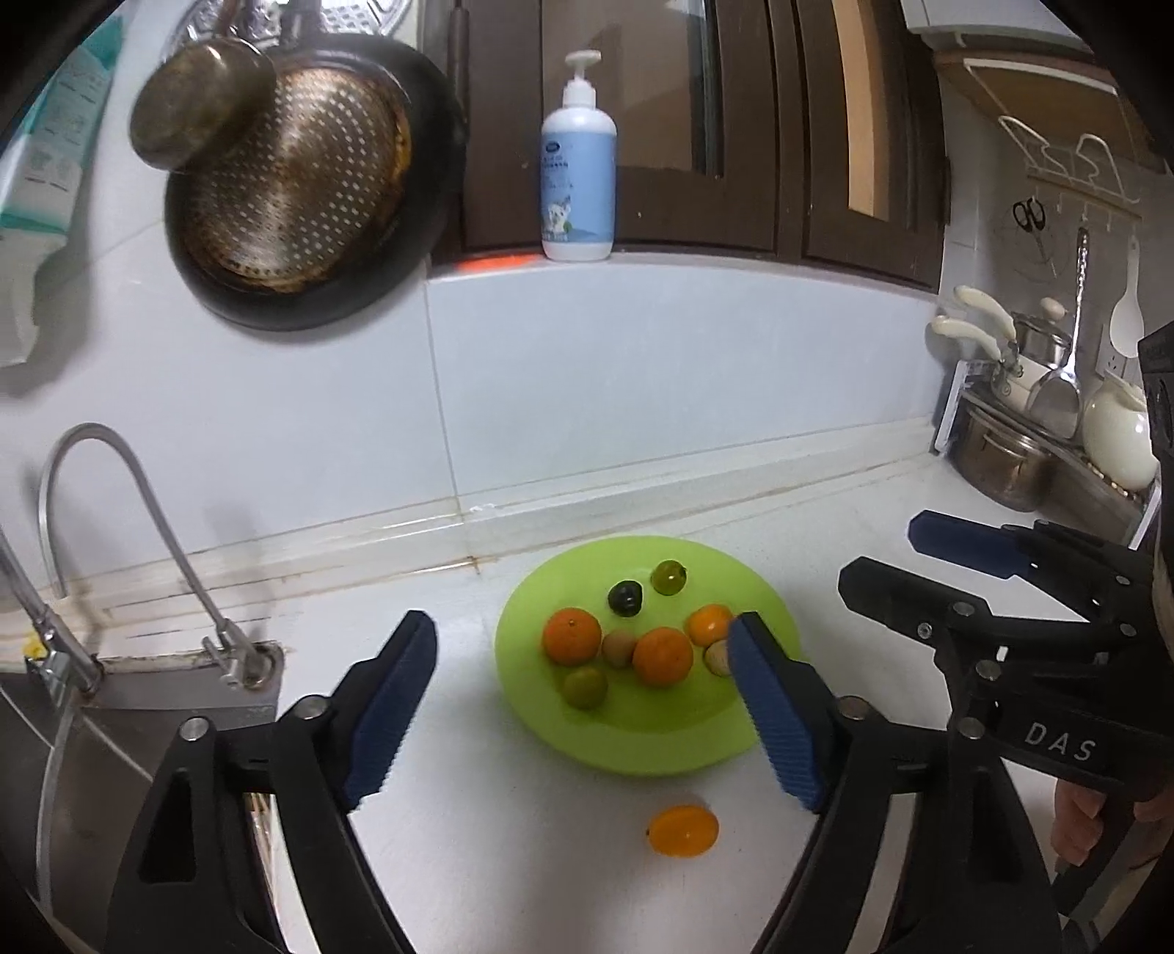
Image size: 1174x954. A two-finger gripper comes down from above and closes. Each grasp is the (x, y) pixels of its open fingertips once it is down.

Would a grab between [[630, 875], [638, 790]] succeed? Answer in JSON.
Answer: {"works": false, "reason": "slips"}

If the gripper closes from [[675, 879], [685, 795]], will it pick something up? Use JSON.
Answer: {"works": true}

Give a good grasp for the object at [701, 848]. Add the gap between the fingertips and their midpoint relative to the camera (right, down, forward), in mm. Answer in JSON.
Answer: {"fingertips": [[676, 877], [682, 797]], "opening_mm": 51, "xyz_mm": [53, 186, 192]}

